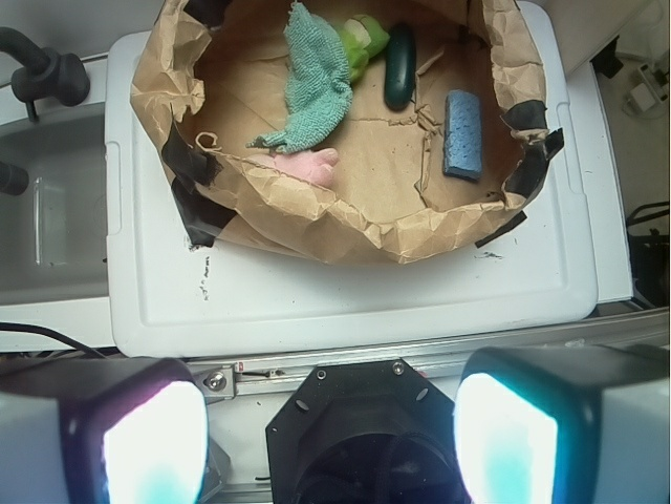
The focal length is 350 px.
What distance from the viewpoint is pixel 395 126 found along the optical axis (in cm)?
28.3

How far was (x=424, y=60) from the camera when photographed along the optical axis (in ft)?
0.923

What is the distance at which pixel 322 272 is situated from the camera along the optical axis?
290 millimetres

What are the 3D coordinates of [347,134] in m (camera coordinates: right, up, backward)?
(0.024, 0.101, -0.284)

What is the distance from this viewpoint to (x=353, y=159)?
0.282 metres

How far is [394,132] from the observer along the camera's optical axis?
283 millimetres

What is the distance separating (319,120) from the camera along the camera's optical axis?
0.266 metres

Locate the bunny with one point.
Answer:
[310,165]

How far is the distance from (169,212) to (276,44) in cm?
17.0

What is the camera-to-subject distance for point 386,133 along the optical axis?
0.283 metres

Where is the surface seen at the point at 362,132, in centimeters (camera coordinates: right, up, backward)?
(3.6, 10.2, -28.4)

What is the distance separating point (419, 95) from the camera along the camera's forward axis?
283 mm
